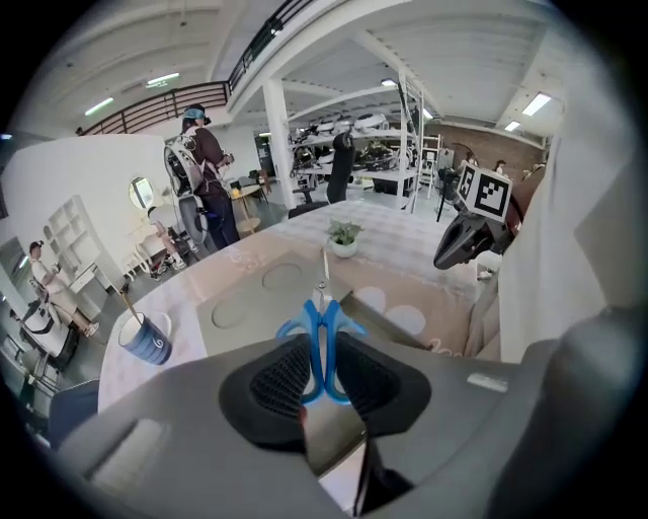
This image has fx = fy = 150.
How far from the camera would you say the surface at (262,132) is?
173.2 in.
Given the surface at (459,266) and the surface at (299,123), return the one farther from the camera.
The surface at (299,123).
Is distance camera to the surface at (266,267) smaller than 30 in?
Yes.
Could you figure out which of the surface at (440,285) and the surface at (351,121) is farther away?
The surface at (351,121).
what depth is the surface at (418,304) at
10.2 in.
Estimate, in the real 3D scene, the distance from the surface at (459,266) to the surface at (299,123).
119.4 in.
